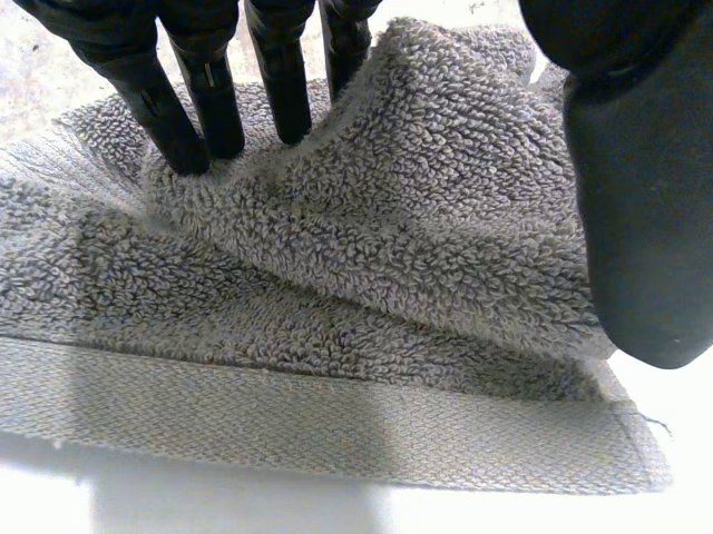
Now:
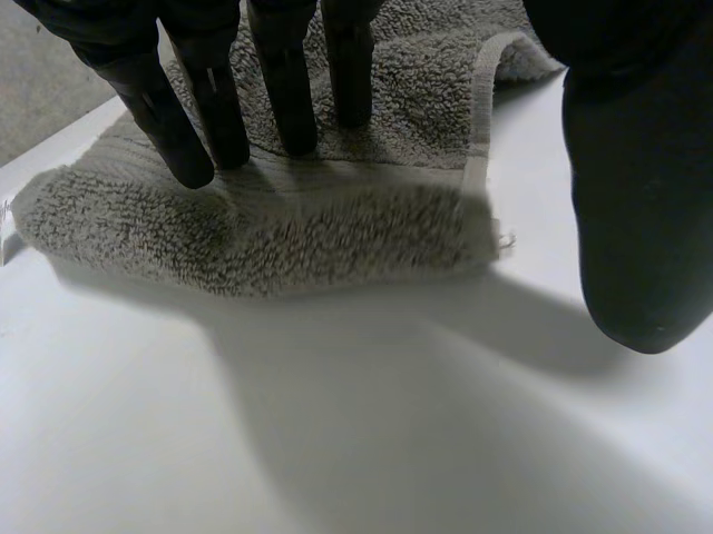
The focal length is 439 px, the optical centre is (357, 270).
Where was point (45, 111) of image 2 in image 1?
[4, 121]
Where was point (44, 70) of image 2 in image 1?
[22, 84]
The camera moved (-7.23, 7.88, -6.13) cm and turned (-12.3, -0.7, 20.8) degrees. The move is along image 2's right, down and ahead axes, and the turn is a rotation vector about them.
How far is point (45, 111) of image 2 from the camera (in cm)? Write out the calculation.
Match in image 1: (4, 121)
Lens distortion: small
Corrected for the turn = (4, 121) rotated by (12.3, 0.7, -20.8) degrees = (-59, 160)
Parallax in x = -59 − 45 = -104 px
Pixels from centre = -59 − 357 = -416 px
Depth = (focal length × move right − pixels from centre × move ahead) ÷ parallax = (439 × (-7.23) − (-416) × (-6.13)) ÷ (-104) = (-3173.97 − 2550.08) ÷ (-104) = -5724.05 ÷ (-104) = 55.0 cm
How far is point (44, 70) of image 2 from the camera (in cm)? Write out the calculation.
Match in image 1: (22, 84)
Lens distortion: small
Corrected for the turn = (22, 84) rotated by (12.3, 0.7, -20.8) degrees = (-64, 114)
Parallax in x = -64 − 44 = -108 px
Pixels from centre = -64 − 357 = -421 px
Depth = (focal length × move right − pixels from centre × move ahead) ÷ parallax = (439 × (-7.23) − (-421) × (-6.13)) ÷ (-108) = (-3173.97 − 2580.73) ÷ (-108) = -5754.7 ÷ (-108) = 53.3 cm
